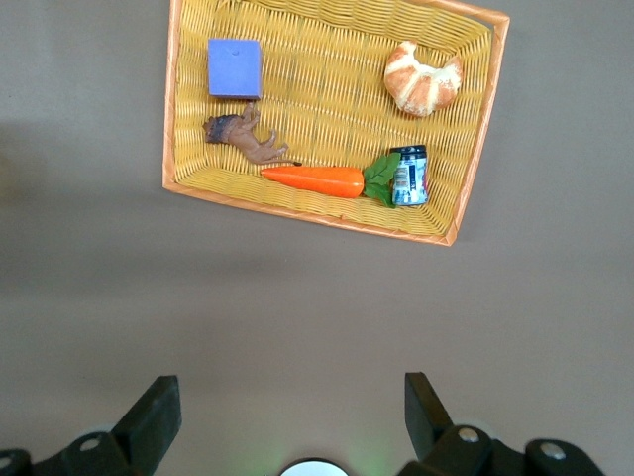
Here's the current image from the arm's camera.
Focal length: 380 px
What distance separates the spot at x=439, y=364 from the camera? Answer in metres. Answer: Close to 0.626 m.
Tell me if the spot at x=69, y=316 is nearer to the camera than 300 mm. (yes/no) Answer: no
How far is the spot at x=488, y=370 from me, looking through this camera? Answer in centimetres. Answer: Looks like 63.0 cm.
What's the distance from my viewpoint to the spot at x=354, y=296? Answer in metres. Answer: Depth: 0.595 m.
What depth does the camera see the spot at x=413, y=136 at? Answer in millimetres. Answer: Its depth is about 537 mm.
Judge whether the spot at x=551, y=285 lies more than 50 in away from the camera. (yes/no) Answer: no
